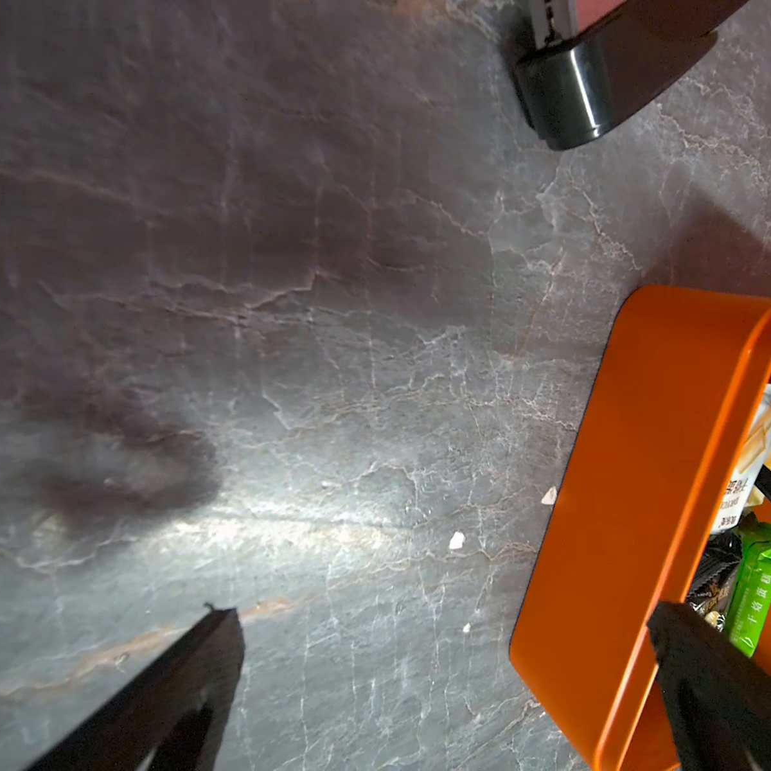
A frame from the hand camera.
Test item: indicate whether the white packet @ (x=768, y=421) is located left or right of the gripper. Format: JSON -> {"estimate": "right"}
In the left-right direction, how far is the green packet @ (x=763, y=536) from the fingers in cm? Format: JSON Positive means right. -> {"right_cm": 17.9}
